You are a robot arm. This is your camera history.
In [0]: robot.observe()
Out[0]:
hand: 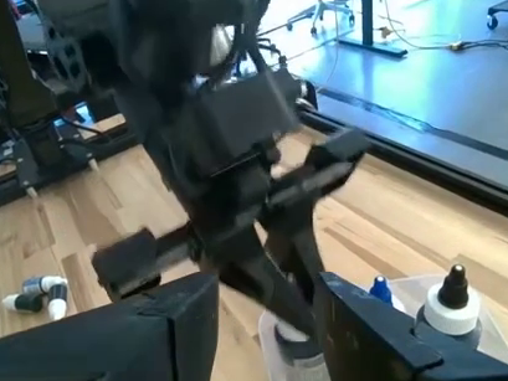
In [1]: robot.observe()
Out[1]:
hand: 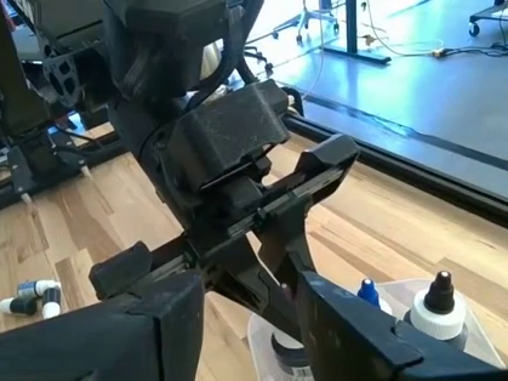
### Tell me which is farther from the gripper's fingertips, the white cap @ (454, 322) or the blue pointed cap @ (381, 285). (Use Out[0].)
The white cap

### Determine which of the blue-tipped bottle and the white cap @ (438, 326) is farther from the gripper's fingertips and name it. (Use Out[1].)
The white cap

